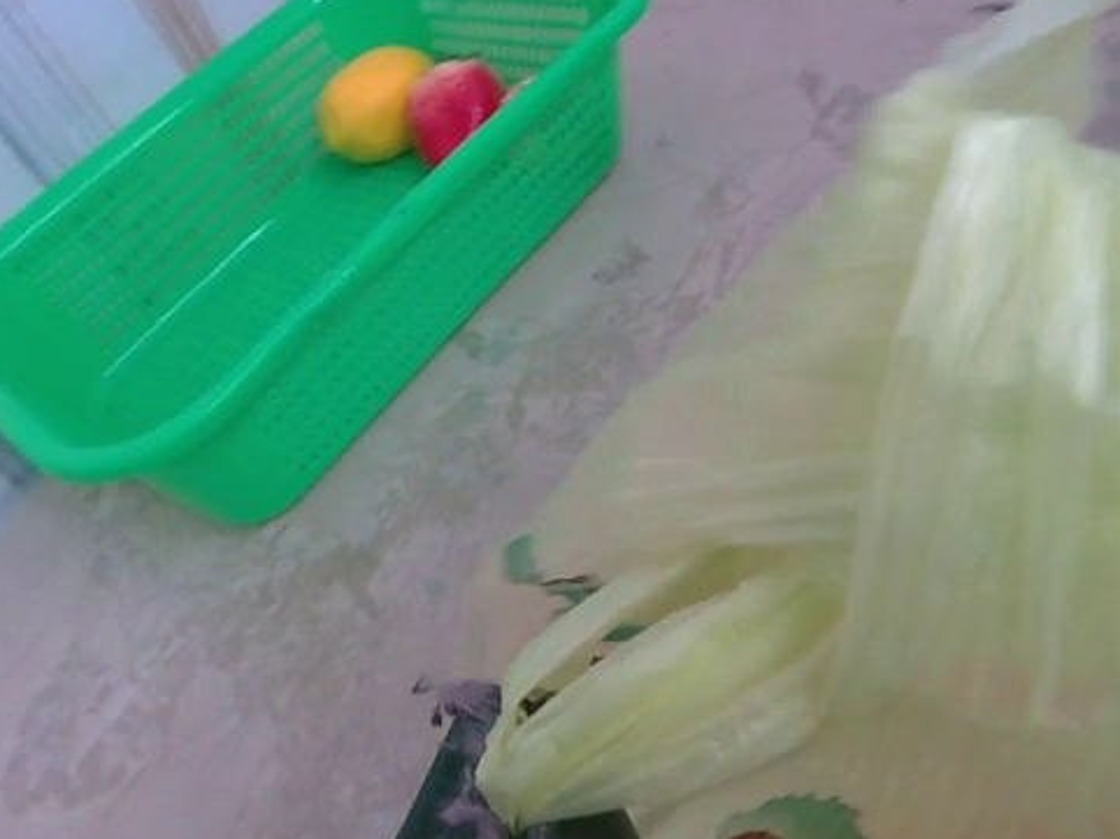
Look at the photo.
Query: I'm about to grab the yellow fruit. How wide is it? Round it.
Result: Roughly 0.06 m
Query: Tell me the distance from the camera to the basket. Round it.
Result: Roughly 0.55 m
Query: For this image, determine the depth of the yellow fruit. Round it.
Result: Roughly 0.55 m
